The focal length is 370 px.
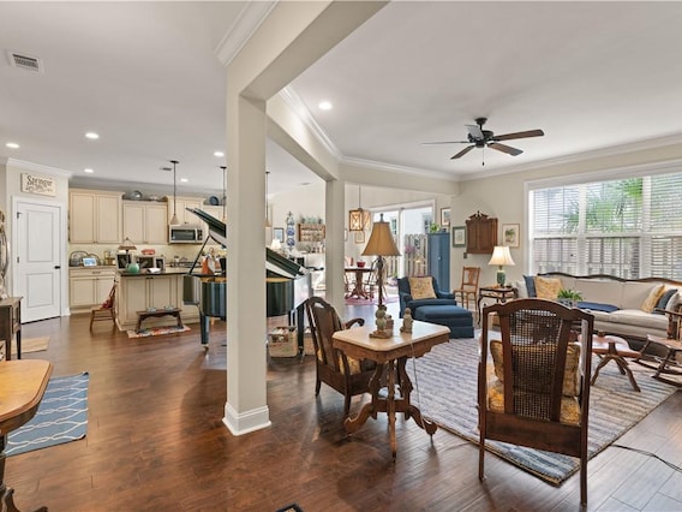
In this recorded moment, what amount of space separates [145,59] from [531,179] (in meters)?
6.01

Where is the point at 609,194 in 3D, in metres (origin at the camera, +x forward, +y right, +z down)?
(5.69, 4.23, -0.97)

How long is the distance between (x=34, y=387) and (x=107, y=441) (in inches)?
47.6

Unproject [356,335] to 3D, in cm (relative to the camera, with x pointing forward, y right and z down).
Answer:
(262, 11, 57)

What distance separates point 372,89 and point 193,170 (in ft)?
15.8

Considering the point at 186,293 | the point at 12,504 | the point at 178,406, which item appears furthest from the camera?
the point at 186,293

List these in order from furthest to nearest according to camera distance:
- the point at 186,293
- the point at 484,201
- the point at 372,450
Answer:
the point at 484,201 → the point at 186,293 → the point at 372,450

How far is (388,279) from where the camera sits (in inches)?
436

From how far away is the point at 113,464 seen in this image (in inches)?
90.8

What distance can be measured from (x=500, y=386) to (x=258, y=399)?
1703mm

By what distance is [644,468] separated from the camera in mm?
2195

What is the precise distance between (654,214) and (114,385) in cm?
720

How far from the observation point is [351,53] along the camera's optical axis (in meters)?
2.82

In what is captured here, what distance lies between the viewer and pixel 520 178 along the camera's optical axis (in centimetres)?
657

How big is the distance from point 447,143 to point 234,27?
3416 millimetres

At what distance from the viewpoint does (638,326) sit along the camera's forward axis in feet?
15.2

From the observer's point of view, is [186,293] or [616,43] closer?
[616,43]

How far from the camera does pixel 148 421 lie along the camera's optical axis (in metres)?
2.87

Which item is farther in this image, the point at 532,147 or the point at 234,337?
the point at 532,147

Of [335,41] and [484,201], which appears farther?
[484,201]

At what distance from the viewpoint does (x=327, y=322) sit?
2878mm

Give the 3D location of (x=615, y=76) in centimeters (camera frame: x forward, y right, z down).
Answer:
(318, 242, -158)

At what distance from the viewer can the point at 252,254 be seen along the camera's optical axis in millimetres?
2711
